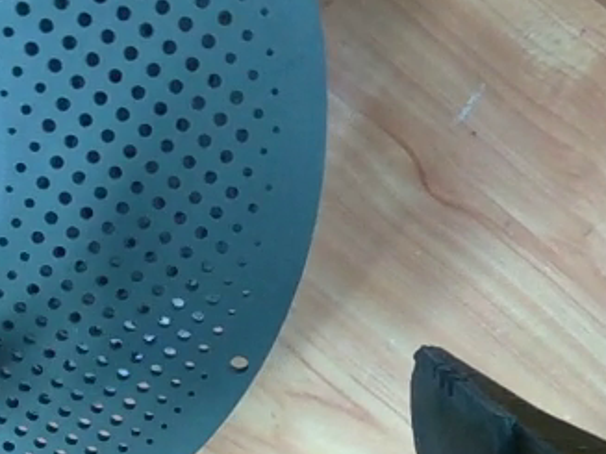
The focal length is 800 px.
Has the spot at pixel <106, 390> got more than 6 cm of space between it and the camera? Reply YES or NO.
YES
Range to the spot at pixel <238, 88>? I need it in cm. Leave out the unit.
13.2
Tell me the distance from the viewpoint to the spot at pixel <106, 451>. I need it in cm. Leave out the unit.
15.3
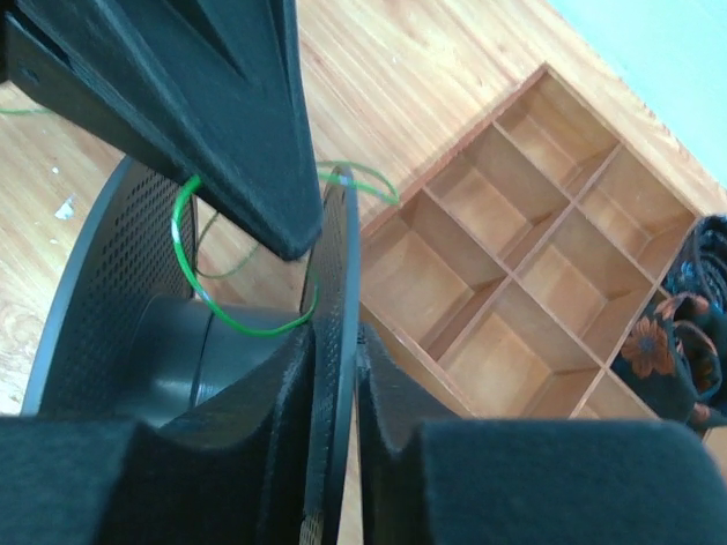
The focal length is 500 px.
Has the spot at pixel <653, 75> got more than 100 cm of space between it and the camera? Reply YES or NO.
NO
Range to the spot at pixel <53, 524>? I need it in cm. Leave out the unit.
2.9
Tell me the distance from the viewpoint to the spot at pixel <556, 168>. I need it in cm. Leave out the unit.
42.8
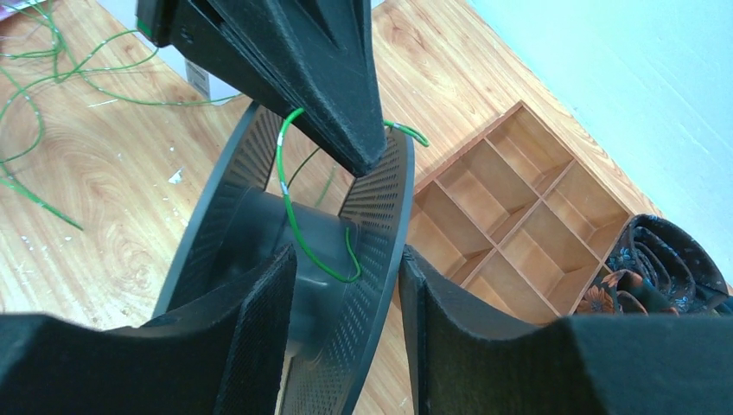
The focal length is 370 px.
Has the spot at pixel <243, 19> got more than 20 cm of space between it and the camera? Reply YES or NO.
NO
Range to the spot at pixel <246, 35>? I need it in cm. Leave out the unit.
10.9
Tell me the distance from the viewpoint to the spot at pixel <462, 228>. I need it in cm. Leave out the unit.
34.6
